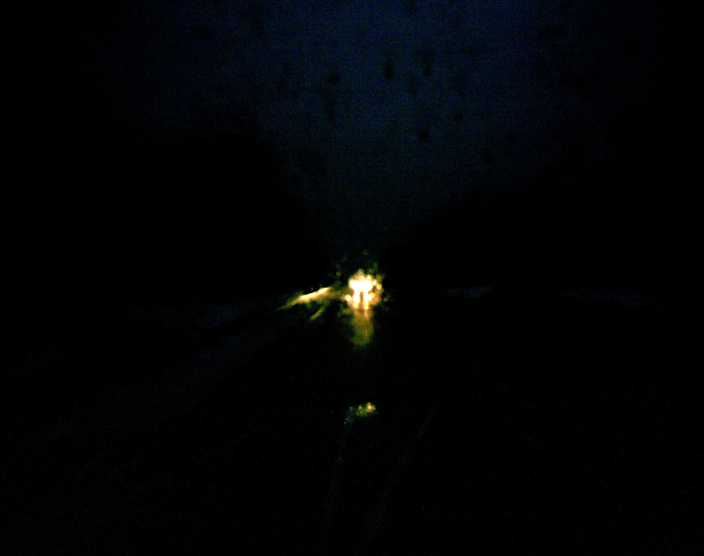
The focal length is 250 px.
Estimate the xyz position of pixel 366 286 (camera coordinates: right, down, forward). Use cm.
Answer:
(174, 79, 3241)

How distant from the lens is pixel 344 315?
36.7 feet

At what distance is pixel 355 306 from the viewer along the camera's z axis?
51.5 ft

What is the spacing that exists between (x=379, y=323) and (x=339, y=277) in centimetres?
5125

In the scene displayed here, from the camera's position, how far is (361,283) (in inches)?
1278

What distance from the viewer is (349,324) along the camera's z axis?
9.42m

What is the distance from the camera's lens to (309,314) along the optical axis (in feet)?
36.7

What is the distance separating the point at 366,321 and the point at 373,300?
379 inches

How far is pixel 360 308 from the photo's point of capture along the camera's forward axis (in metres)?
14.5

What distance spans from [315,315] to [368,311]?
9.57 ft

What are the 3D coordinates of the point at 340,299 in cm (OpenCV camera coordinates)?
(-106, 146, 1989)

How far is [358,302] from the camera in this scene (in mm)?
18414

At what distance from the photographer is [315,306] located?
1364 cm

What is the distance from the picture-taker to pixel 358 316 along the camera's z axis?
36.5ft

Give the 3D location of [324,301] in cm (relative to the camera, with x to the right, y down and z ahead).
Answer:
(-201, 144, 1698)
